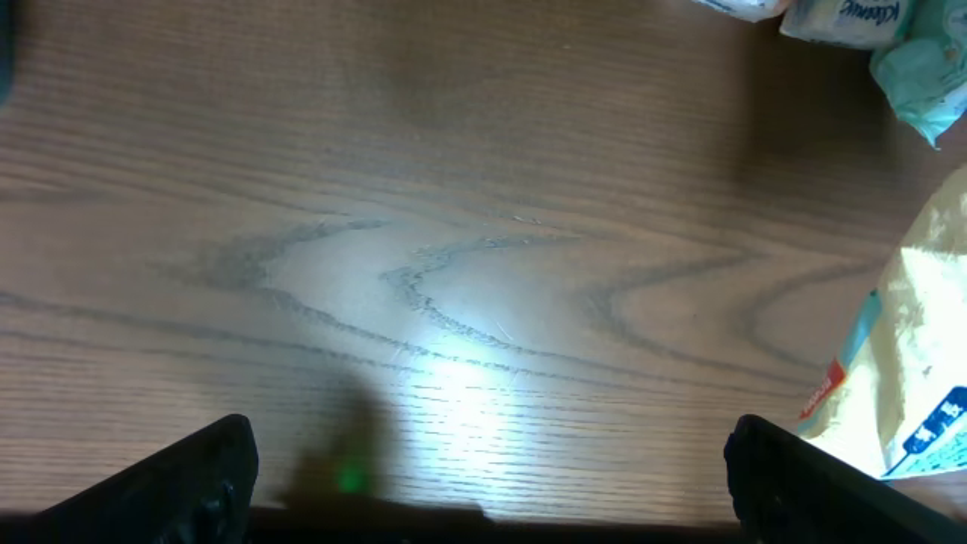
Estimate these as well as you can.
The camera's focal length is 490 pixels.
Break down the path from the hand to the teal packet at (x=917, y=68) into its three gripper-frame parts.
right 217mm / up 57mm / forward 195mm
